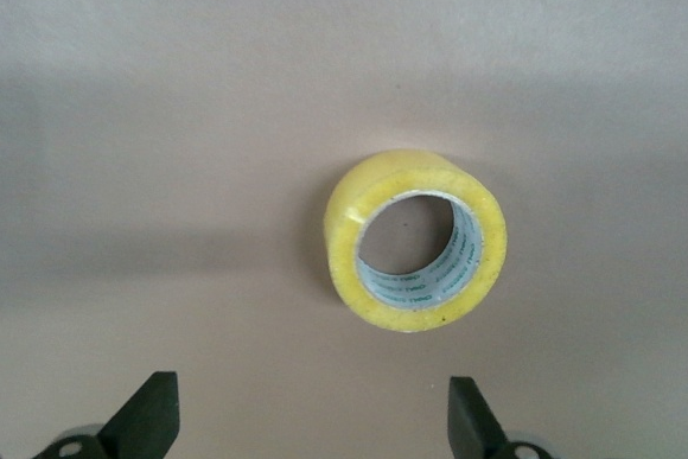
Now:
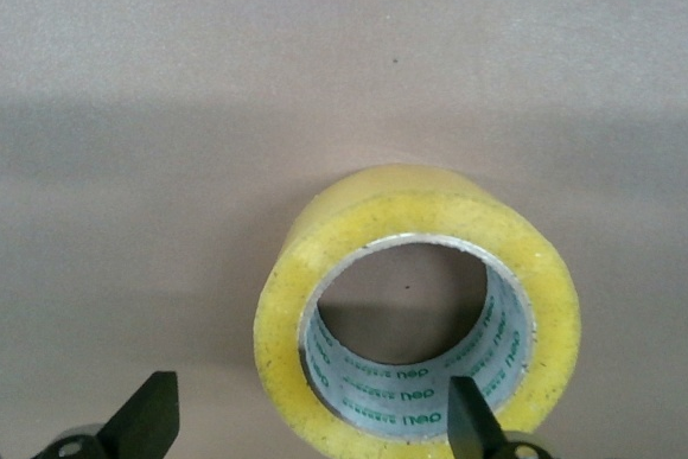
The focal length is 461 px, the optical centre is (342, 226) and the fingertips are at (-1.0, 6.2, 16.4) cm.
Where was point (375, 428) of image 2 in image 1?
[395, 304]
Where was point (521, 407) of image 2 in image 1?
[476, 285]
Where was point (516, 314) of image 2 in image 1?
[472, 234]
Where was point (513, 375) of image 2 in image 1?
[471, 267]
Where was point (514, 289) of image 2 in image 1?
[471, 219]
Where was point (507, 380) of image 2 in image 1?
[468, 271]
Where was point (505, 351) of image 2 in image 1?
[467, 256]
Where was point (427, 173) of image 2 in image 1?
[421, 155]
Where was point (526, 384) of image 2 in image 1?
[478, 272]
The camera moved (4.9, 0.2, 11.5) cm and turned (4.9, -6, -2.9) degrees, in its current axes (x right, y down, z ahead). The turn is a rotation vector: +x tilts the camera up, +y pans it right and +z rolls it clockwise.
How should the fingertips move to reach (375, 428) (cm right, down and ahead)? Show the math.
Same point in image 1: (395, 304)
Lens distortion: small
Without the rotation = (395, 304) rotated by (-4.9, 6, 2.9) degrees = (441, 351)
Parallax in y = 351 − 428 = -77 px
Pixels from centre = 351 − 226 = 125 px
Depth = (focal length × move down − pixels from centre × move ahead) ÷ parallax = (461 × 0.2 − 125 × 11.5) ÷ (-77) = (92.2 − 1437.5) ÷ (-77) = -1345.3 ÷ (-77) = 17.5 cm
Right of the camera = (x − centre x) × depth ÷ focal length = (375 − 342) × 17.5 ÷ 461 = 1.3 cm
Down from the camera = (y − centre y) × depth ÷ focal length = (428 − 226) × 17.5 ÷ 461 = 7.7 cm
Offset = (right, down, depth) − fingertips = (1.3, 7.7, 17.5) − (-1.0, 6.2, 16.4) = (2.3, 1.5, 1.1) cm
Between the fingers? maybe
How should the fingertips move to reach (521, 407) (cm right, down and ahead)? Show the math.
Same point in image 1: (476, 285)
Lens distortion: small
Without the rotation = (476, 285) rotated by (-4.9, 6, 2.9) degrees = (528, 337)
Parallax in y = 337 − 407 = -70 px
Pixels from centre = 337 − 226 = 111 px
Depth = (focal length × move down − pixels from centre × move ahead) ÷ parallax = (461 × 0.2 − 111 × 11.5) ÷ (-70) = (92.2 − 1276.5) ÷ (-70) = -1184.3 ÷ (-70) = 16.9 cm
Right of the camera = (x − centre x) × depth ÷ focal length = (521 − 342) × 16.9 ÷ 461 = 6.6 cm
Down from the camera = (y − centre y) × depth ÷ focal length = (407 − 226) × 16.9 ÷ 461 = 6.6 cm
Offset = (right, down, depth) − fingertips = (6.6, 6.6, 16.9) − (-1.0, 6.2, 16.4) = (7.6, 0.4, 0.5) cm
Between the fingers? no
